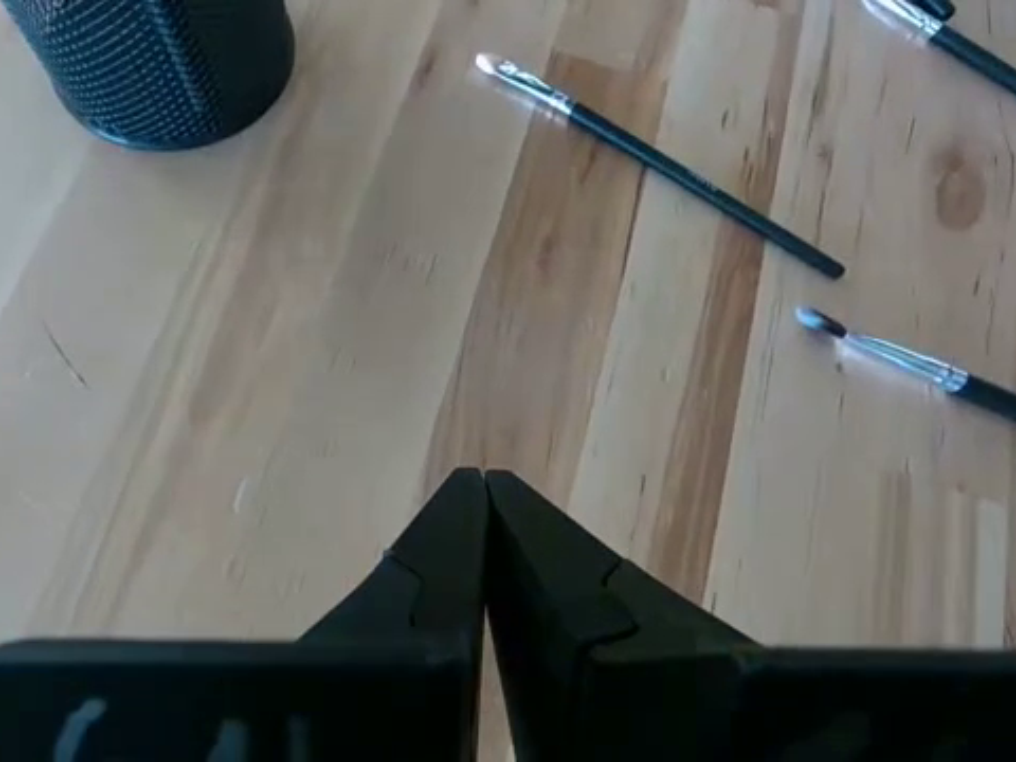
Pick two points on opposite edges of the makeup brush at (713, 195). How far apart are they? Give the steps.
Actual span ≈ 14.4 cm
Edge pixels: (477, 55), (843, 272)
Span in pixels = √((843 - 477)² + (272 - 55)²) = 425 px
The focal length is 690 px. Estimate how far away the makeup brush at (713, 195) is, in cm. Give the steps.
Distance from the camera = focal length · actual span / span in pixels = 690 · 14.4 / 425 = 23.4 cm
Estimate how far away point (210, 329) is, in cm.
20.5
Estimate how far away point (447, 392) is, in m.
0.205
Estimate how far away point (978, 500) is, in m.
0.206
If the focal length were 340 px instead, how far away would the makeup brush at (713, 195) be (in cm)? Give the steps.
Distance from the camera = focal length · actual span / span in pixels = 340 · 14.4 / 425 = 11.5 cm
